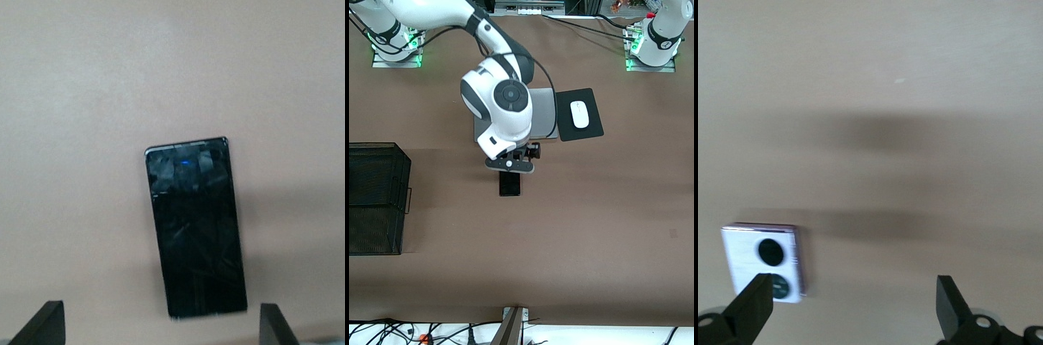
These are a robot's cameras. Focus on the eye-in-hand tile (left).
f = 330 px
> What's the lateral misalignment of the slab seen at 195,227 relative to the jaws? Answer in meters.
0.019 m to the right, roughly.
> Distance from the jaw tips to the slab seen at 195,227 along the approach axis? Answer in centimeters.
Around 12.3 cm to go.
